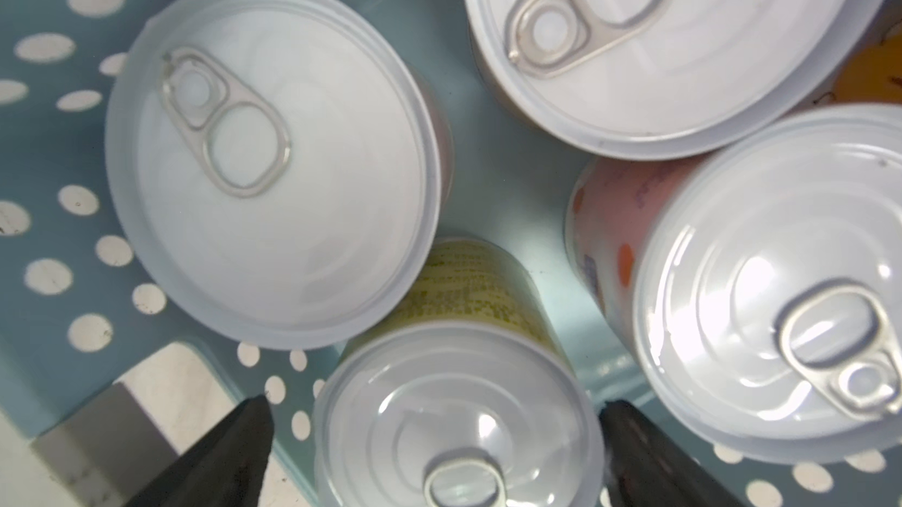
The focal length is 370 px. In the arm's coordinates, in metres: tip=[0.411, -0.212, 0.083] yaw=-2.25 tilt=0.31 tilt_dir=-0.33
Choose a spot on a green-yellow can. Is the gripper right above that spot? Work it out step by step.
Green-yellow can: pixel (457, 434)
Where the gripper would land: (438, 420)
Gap right in the picture ≈ 0.005 m
Gap up in the picture ≈ -0.003 m
Picture right, in the arm's axes = (cos(yaw), sin(yaw)) = (cos(-2.25), sin(-2.25)) = (-0.628, -0.778)
Picture up, in the arm's axes = (-sin(yaw), cos(yaw)) = (0.778, -0.628)
Move = gap right × picture right + gap up × picture up = 0.005 × (-0.628, -0.778) + (-0.003) × (0.778, -0.628) = (-0.005, -0.002) m
New position = tip + move = (0.411, -0.212) + (-0.005, -0.002) = (0.406, -0.214) m
Distance to move = √((-0.005)² + (-0.002)²) = 0.005 m
Lined up (within 0.02 m)? 0.005 < 0.02, so yes
